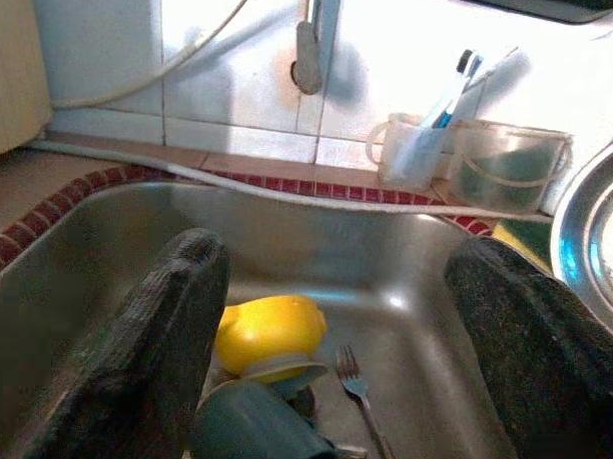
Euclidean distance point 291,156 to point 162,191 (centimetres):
16.6
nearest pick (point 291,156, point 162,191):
point 162,191
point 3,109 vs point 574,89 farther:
point 574,89
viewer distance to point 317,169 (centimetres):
50.0
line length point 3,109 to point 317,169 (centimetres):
31.6
